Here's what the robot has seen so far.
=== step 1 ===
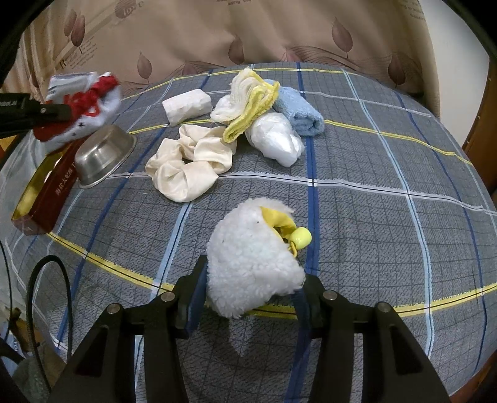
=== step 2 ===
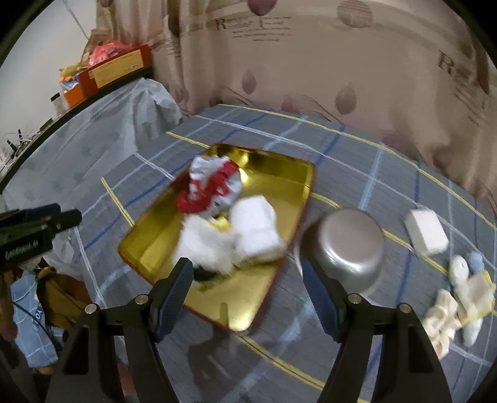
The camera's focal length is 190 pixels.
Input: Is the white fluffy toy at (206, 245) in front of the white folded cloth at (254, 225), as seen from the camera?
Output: yes
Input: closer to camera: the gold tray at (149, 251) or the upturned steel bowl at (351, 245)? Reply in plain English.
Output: The upturned steel bowl is closer to the camera.
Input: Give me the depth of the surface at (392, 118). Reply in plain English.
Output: The surface at (392, 118) sits about 12.1 inches away.
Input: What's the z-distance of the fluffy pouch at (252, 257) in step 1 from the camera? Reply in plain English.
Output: It's about 3.3 inches away.
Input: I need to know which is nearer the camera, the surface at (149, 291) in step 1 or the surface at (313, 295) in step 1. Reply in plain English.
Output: the surface at (313, 295) in step 1
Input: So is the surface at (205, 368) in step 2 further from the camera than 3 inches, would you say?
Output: yes
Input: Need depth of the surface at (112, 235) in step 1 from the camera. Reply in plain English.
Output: Estimated at 5.9 inches.
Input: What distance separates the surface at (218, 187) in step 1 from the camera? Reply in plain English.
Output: Looks like 6.6 inches.
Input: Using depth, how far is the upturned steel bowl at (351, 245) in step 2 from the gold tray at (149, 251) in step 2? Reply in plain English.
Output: Best guess: 9.9 inches.
